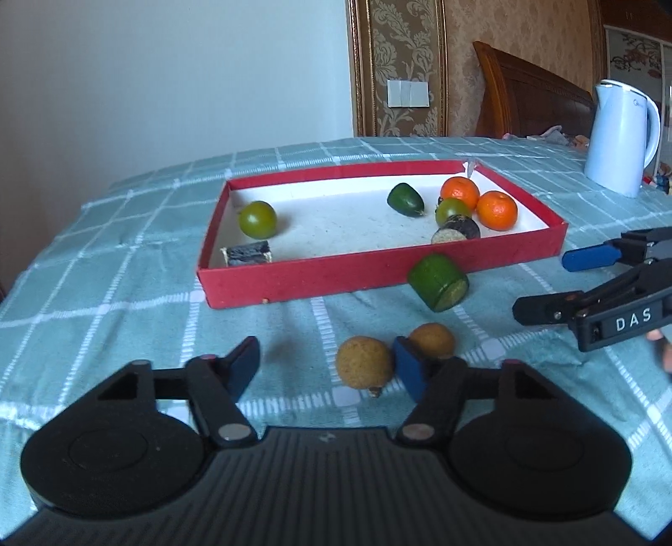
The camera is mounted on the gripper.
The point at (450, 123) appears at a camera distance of 1095 mm.
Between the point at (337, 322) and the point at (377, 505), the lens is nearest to the point at (377, 505).
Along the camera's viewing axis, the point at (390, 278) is 216 mm out.
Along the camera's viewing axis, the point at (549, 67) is 1253 mm out.
